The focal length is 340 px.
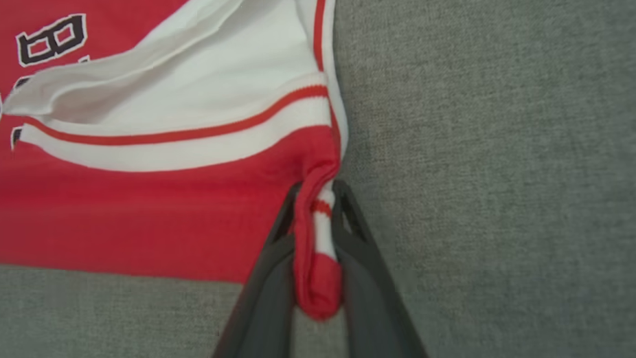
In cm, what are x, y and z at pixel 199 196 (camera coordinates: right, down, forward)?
(-4.8, 0.7, 13.5)

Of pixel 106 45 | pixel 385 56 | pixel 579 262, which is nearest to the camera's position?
pixel 579 262

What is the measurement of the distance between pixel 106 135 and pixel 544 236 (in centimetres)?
17.6

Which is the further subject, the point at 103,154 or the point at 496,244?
the point at 103,154

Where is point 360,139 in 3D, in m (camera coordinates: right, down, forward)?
(0.016, -0.015, 0.125)

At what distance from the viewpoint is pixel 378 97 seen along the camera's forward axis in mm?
125

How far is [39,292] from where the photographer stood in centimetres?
16.1

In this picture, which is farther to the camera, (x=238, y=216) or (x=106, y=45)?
(x=106, y=45)

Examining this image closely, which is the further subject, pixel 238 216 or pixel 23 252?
pixel 23 252

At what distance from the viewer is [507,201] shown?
110 millimetres

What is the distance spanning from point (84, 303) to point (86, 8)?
0.151 meters

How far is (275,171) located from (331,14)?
0.067m

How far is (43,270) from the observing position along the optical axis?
0.161 metres

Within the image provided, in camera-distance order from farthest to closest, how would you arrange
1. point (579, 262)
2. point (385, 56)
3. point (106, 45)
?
point (106, 45) → point (385, 56) → point (579, 262)

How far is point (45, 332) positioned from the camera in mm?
159

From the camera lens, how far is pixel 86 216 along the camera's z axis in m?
0.150

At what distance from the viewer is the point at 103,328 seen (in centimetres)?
14.9

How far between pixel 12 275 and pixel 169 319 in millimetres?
100

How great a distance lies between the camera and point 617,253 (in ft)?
0.332

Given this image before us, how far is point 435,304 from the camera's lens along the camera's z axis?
0.113 m

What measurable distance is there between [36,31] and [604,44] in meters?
0.266

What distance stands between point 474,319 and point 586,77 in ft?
0.281

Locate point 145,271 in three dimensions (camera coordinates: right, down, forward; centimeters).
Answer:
(-7.3, 3.9, 14.3)
